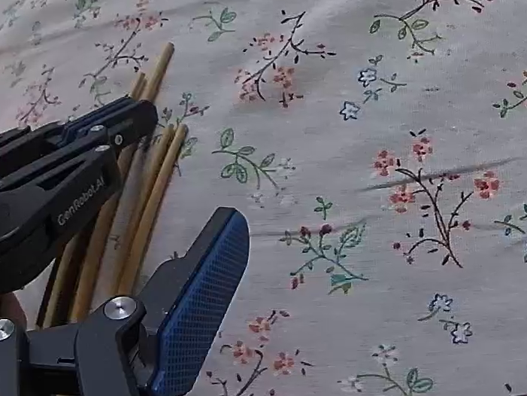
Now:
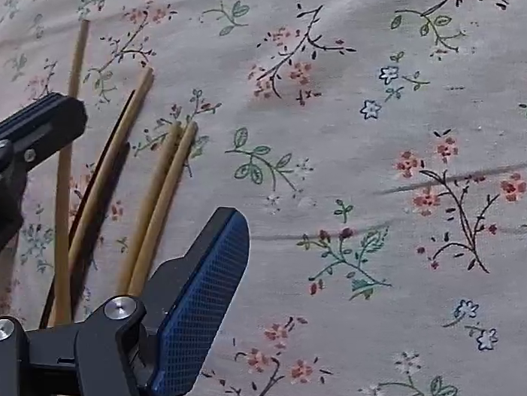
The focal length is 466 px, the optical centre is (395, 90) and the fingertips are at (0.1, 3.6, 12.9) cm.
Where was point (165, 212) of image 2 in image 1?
[155, 210]
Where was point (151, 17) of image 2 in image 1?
[143, 24]
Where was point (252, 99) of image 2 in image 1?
[238, 101]
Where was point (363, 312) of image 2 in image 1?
[342, 305]
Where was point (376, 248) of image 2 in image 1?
[354, 243]
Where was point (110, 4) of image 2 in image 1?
[105, 11]
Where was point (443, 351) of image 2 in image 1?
[420, 344]
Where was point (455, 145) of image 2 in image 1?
[430, 144]
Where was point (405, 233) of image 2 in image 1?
[382, 229]
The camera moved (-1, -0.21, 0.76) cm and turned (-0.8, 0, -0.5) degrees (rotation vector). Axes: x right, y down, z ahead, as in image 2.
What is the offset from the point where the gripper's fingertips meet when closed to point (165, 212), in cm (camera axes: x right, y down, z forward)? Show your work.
In image 1: (155, 210)
Lens distortion: too large to triangulate
Depth ≈ 20.3 cm
Right of the camera ≈ -11.3 cm
Down from the camera ≈ 5.9 cm
Offset = (right, down, depth) − fingertips = (-11.3, 5.9, 20.3) − (0.1, 3.6, 12.9) = (-11.4, 2.3, 7.4) cm
Would the fingertips close on that exact spot? no
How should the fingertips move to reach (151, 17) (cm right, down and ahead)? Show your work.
In image 1: (143, 24)
Lens distortion: too large to triangulate
Depth ≈ 25.4 cm
Right of the camera ≈ -14.9 cm
Down from the camera ≈ -4.5 cm
Offset = (right, down, depth) − fingertips = (-14.9, -4.5, 25.4) − (0.1, 3.6, 12.9) = (-15.0, -8.1, 12.5) cm
Would the fingertips close on that exact spot? no
